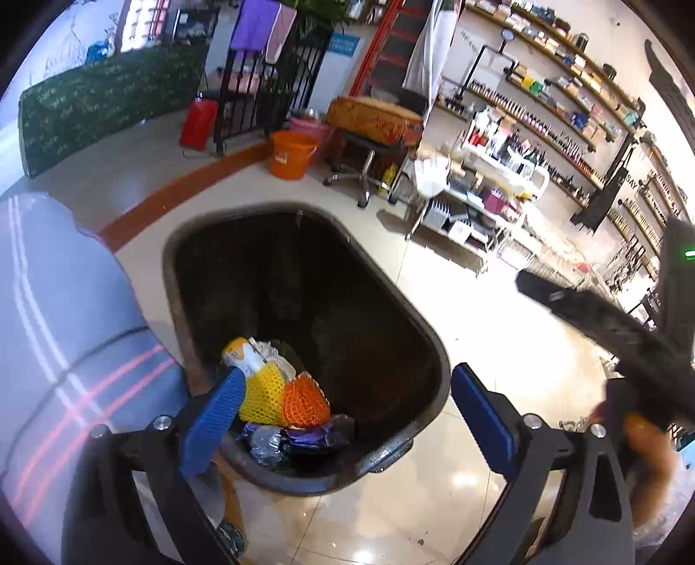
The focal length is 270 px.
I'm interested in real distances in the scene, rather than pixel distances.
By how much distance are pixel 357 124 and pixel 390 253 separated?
0.767 m

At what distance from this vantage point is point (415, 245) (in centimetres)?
152.2

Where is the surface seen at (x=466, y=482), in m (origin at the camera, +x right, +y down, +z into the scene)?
(0.413, 0.663, 0.697)

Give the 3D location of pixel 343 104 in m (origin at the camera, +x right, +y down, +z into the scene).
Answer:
(-0.034, -1.088, 1.250)

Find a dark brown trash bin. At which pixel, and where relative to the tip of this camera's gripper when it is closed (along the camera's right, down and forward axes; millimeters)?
(439, 370), offset (83, 35, 99)

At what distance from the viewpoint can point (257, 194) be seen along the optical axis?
1.366 meters

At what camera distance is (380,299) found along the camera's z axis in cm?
28.8

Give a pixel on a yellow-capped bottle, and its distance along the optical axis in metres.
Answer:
(241, 354), 0.412 metres

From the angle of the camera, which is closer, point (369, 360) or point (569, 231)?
point (369, 360)

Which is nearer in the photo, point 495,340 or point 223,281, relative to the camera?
point 223,281

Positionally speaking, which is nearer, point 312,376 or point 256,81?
point 312,376

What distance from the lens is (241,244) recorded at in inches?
12.43

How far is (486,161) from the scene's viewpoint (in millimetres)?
1114

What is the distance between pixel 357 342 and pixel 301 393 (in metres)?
0.126

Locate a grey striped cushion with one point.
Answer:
[57,330]

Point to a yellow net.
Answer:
(263,393)

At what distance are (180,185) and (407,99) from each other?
1.465 metres

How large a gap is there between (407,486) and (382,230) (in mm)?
1289

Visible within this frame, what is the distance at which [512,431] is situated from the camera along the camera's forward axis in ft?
0.204

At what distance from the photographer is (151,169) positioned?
1.036m

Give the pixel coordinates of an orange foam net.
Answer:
[304,402]

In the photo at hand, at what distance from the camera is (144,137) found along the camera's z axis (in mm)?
1262
